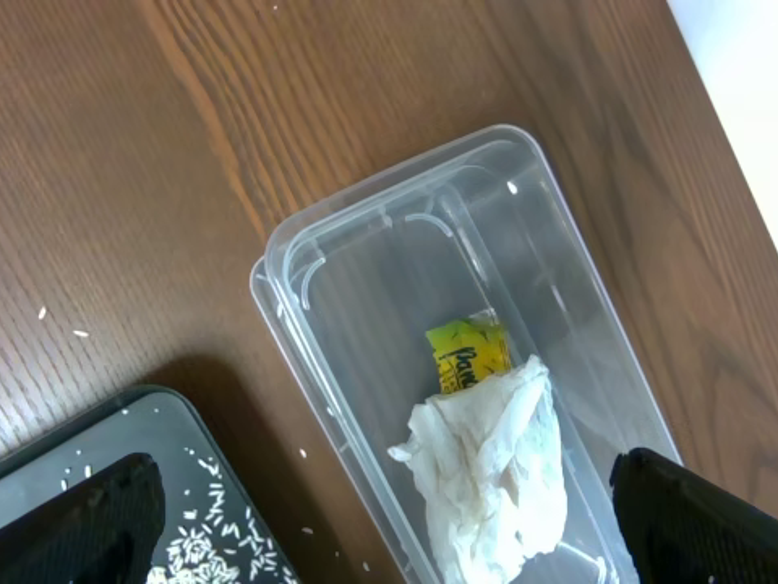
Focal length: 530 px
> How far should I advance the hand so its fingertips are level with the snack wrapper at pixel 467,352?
19.6 centimeters ahead.
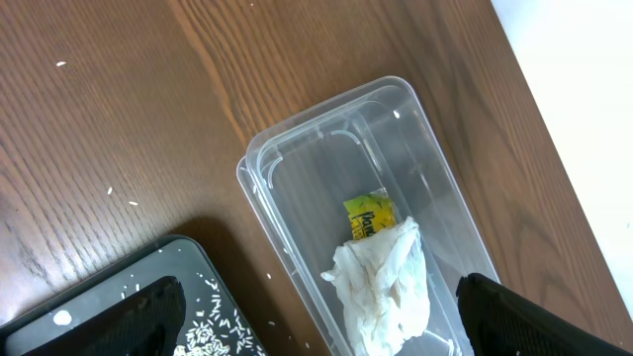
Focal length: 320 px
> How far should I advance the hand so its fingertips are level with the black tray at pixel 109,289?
12.9 centimeters ahead.
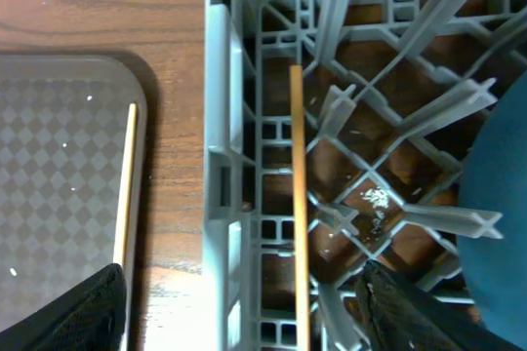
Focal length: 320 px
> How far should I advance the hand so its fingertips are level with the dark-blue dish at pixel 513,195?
4.1 centimeters ahead.
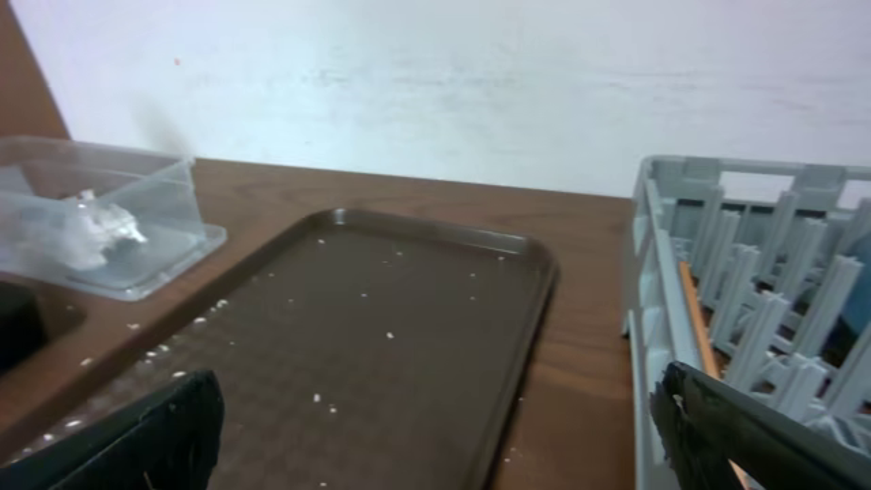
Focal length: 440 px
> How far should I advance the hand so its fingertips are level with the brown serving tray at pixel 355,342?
22.2 centimeters ahead.
